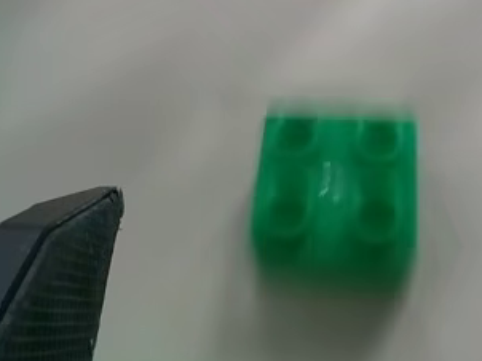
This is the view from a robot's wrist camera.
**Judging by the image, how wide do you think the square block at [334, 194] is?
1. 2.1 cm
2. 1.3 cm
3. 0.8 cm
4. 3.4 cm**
4.

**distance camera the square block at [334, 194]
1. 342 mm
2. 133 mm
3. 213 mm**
2.

